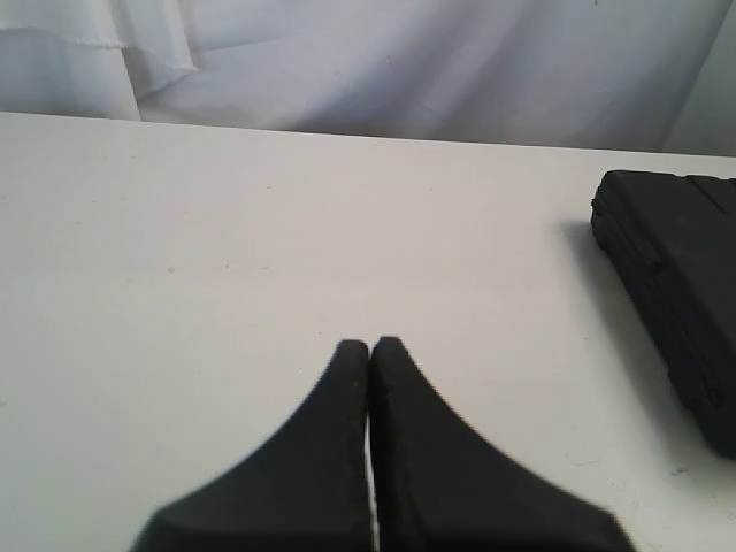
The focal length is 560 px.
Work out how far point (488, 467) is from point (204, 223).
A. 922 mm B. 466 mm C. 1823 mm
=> B
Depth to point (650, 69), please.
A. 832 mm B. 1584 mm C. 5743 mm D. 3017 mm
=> A
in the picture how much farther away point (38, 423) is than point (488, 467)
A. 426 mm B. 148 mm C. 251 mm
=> C
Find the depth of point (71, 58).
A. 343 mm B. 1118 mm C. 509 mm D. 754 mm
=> D
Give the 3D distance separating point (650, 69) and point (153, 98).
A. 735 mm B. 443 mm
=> A
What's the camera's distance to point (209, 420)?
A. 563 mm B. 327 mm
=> B
